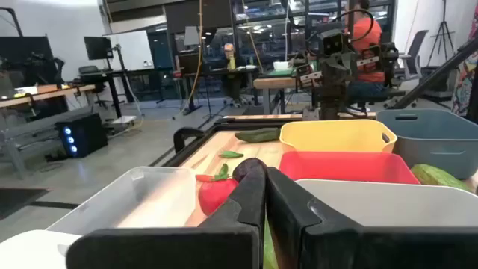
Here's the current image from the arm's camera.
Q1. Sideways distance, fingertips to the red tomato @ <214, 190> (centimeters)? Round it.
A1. 5 centimeters to the left

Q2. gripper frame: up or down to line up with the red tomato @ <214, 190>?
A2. down

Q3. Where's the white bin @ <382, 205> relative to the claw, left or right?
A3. right

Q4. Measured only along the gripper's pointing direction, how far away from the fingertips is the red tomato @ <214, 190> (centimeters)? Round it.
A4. 21 centimeters

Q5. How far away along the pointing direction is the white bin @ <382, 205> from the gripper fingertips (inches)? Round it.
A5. 6 inches

